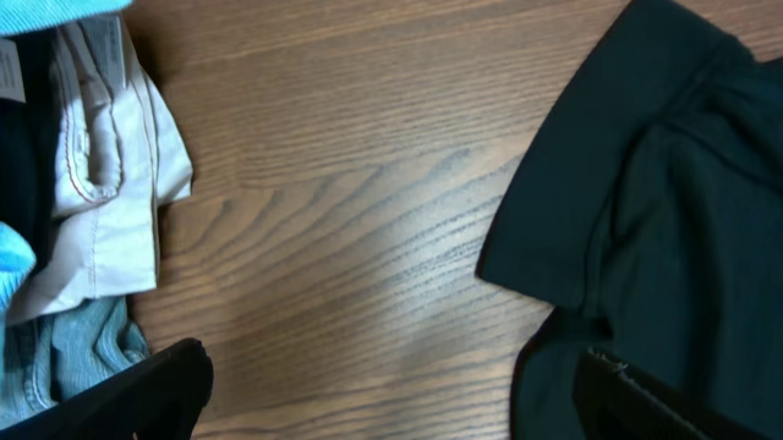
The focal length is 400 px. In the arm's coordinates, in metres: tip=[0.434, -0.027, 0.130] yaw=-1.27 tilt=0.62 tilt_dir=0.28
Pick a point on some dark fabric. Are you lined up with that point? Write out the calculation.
Dark fabric: pixel (634, 237)
Going straight down, the gripper lands at: (387, 317)
Gap right in the picture ≈ 0.146 m
Gap up in the picture ≈ 0.048 m
Picture right, in the arm's axes = (cos(yaw), sin(yaw)) = (cos(-1.27), sin(-1.27)) = (0.296, -0.955)
Picture up, in the arm's axes = (-sin(yaw), cos(yaw)) = (0.955, 0.296)
Move = gap right × picture right + gap up × picture up = 0.146 × (0.296, -0.955) + 0.048 × (0.955, 0.296) = (0.089, -0.125) m
Goal = tip + move = (0.434, -0.027) + (0.089, -0.125) = (0.523, -0.152) m
Length of the move = √(0.089² + (-0.125)²) = 0.153 m
Lined up (within 0.02 m)? 0.153 ≥ 0.02, so no
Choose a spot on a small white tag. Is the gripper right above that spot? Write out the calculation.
Small white tag: pixel (102, 26)
Going straight down, the gripper lands at: (387, 317)
Gap right in the picture ≈ -0.153 m
Gap up in the picture ≈ 0.151 m
Picture right, in the arm's axes = (cos(yaw), sin(yaw)) = (cos(-1.27), sin(-1.27)) = (0.296, -0.955)
Picture up, in the arm's axes = (-sin(yaw), cos(yaw)) = (0.955, 0.296)
Move = gap right × picture right + gap up × picture up = -0.153 × (0.296, -0.955) + 0.151 × (0.955, 0.296) = (0.099, 0.191) m
Goal = tip + move = (0.434, -0.027) + (0.099, 0.191) = (0.533, 0.164) m
Length of the move = √(0.099² + 0.191²) = 0.215 m
Lined up (within 0.02 m)? 0.215 ≥ 0.02, so no
